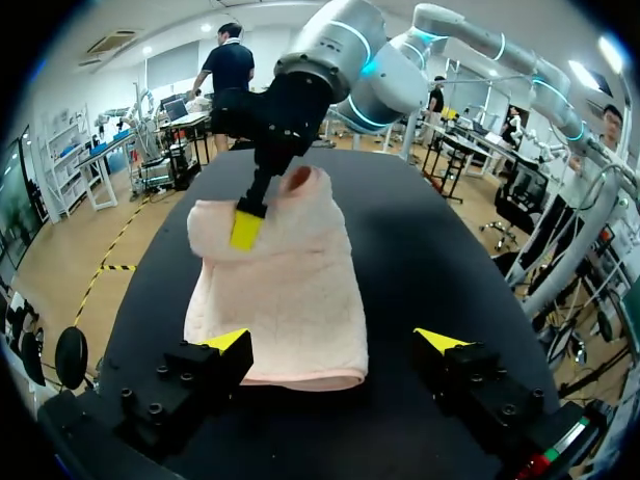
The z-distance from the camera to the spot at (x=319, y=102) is 18.0 cm.
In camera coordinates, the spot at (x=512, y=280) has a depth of 73.3 cm.
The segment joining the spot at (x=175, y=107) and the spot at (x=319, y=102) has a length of 211.1 cm.
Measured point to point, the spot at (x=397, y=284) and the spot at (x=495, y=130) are 480.5 cm apart.
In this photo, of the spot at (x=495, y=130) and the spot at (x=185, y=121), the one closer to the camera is the spot at (x=185, y=121).
